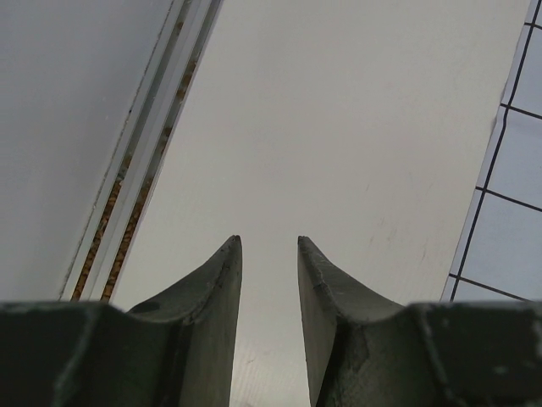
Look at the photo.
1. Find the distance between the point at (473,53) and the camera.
Around 11.9 in.
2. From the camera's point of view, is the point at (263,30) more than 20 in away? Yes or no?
no
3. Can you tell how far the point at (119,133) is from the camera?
Somewhere near 13.4 in.
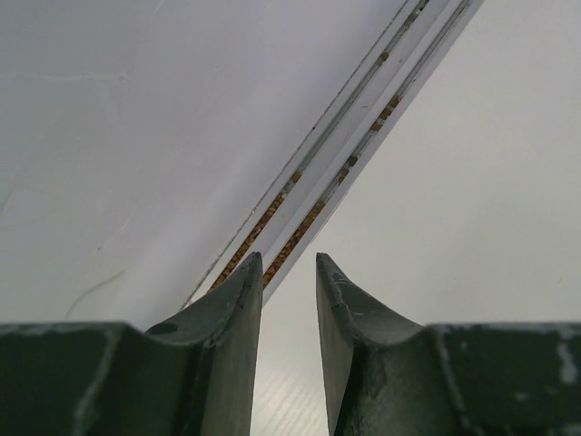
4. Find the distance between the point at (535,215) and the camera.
Around 11.2 in.
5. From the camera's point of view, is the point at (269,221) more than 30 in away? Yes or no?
no
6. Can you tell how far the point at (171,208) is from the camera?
Somewhere near 8.5 in.
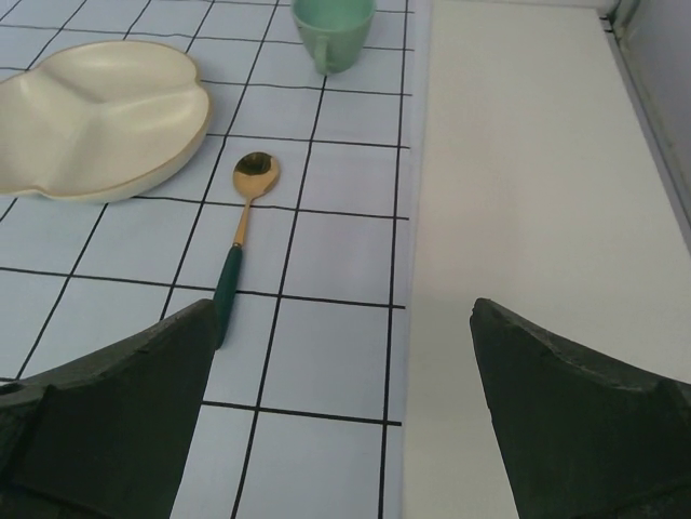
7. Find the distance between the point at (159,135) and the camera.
Around 15.2 in.
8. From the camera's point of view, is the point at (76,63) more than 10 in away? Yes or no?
yes
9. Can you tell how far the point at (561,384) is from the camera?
Somewhere near 3.4 in.
